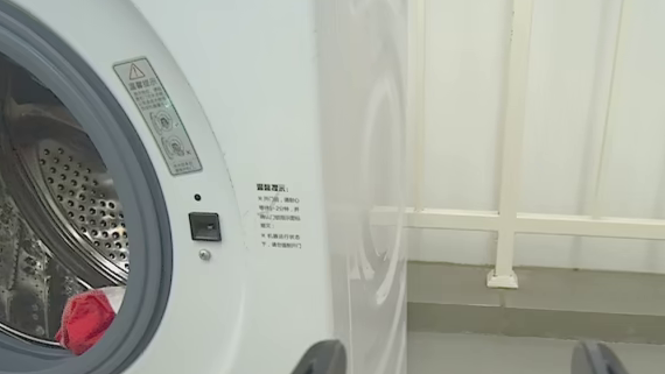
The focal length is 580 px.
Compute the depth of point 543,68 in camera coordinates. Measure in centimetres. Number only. 129.4
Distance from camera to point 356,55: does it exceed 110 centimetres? No.
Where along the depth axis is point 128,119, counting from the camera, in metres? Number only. 0.451
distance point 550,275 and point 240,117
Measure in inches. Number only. 45.3
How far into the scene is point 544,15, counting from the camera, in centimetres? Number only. 128.0
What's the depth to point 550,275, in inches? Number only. 53.6
